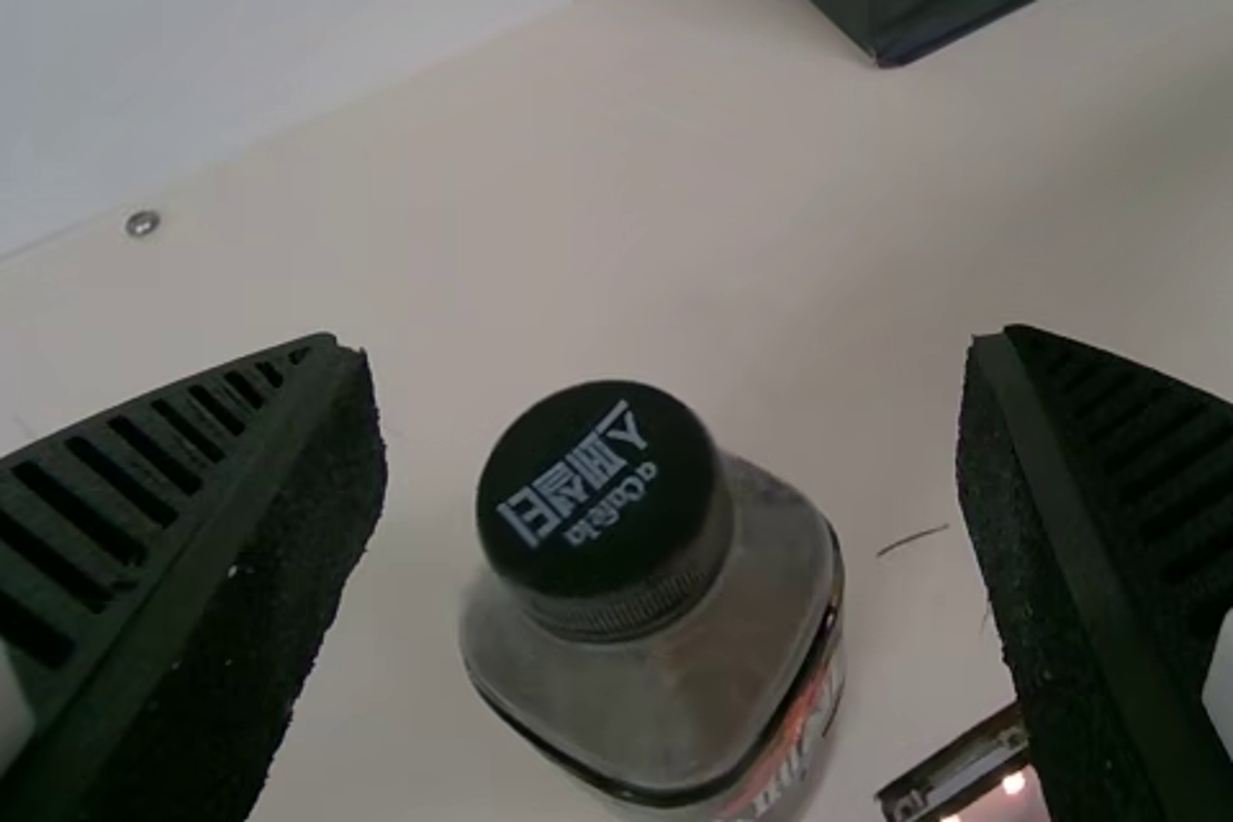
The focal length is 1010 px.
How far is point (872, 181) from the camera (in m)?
0.408
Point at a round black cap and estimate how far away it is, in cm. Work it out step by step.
Position in the image: (602, 504)
Edges: (527, 411), (687, 605)
Apparent size = sqrt((687 - 527)**2 + (605 - 411)**2) = 251 px
Physical size ~ 4.0 cm
Depth = focal length * physical size / apparent size = 1010 * 4.0 / 251 = 16.1 cm
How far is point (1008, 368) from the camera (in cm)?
11.2
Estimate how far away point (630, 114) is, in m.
0.448
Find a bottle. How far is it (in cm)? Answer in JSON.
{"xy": [653, 612], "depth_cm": 15.2}
